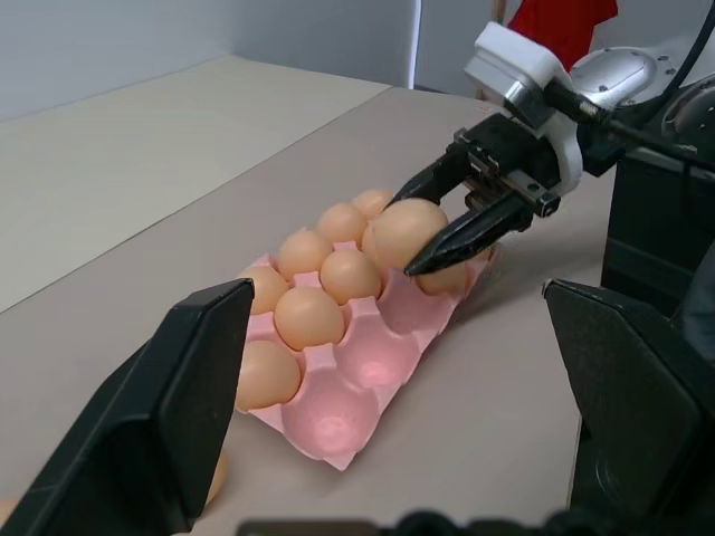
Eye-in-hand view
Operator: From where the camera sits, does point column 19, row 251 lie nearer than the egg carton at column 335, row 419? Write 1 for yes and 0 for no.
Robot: 0
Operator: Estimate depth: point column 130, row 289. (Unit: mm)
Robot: 325
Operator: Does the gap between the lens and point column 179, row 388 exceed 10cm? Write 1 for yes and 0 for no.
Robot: 0
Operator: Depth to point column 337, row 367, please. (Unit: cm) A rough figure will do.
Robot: 24
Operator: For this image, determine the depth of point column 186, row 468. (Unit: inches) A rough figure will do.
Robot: 3
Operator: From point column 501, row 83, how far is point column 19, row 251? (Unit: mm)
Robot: 386
